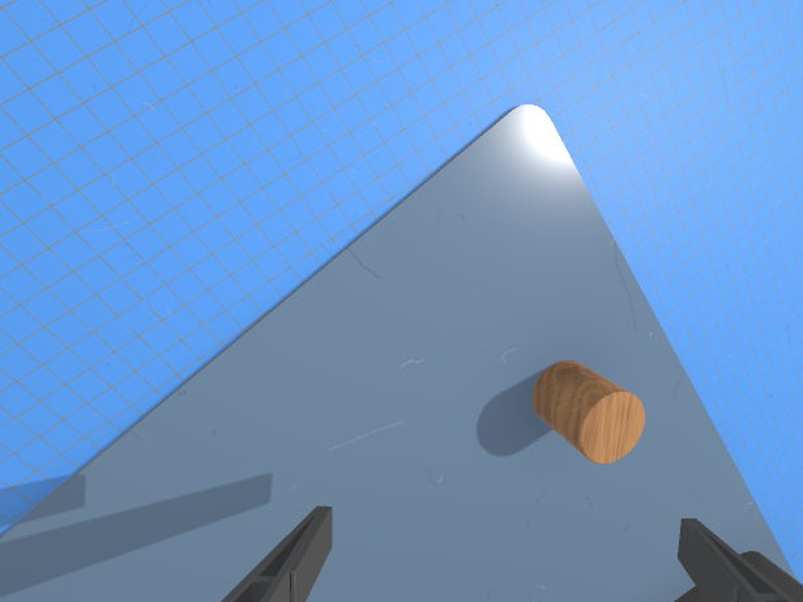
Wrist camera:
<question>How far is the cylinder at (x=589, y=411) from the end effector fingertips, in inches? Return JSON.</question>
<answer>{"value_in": 3.4}</answer>
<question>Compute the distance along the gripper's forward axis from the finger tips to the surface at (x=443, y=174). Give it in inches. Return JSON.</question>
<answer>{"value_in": 3.2}</answer>
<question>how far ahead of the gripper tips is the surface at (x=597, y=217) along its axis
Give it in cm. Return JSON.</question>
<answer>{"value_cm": 11.2}</answer>
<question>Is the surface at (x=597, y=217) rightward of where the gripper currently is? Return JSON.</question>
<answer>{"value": true}</answer>
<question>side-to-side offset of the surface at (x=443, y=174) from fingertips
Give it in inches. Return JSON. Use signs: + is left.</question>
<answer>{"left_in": 0.8}</answer>
